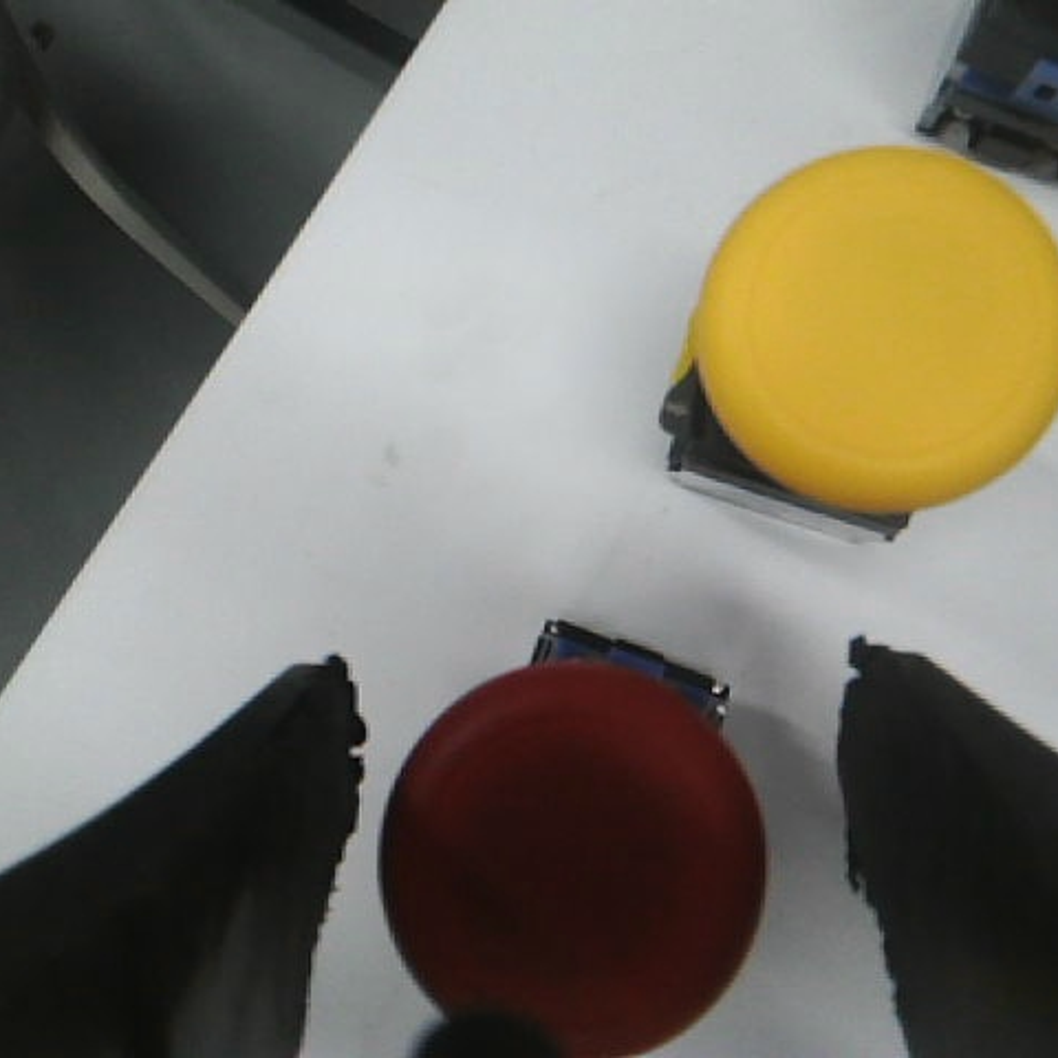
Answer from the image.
Q1. In a horizontally flipped copy of this photo, which side of the round red button cap @ (576, 832) would the yellow button @ (884, 340) be on: left or right?
A1. left

Q2. To shove the yellow button @ (884, 340) toward the middle of the image, which side of it do you press on, left or right?
A2. right

